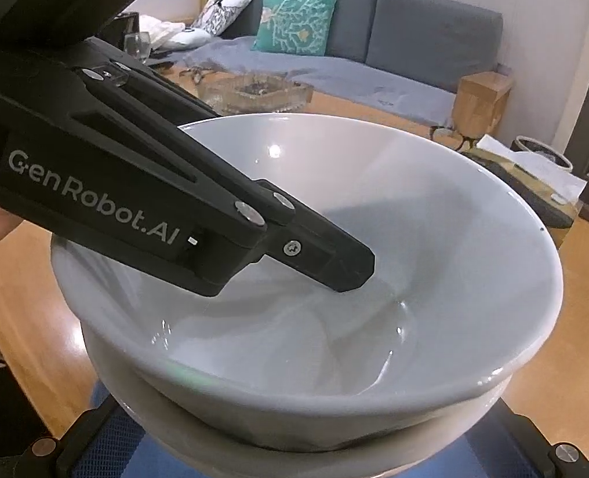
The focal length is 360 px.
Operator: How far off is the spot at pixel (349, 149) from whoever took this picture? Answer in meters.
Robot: 0.124 metres
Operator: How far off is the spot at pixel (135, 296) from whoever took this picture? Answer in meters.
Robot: 0.095 metres
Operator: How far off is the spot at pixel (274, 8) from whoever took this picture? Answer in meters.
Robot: 1.545 metres
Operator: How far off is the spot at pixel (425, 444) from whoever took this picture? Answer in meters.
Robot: 0.055 metres
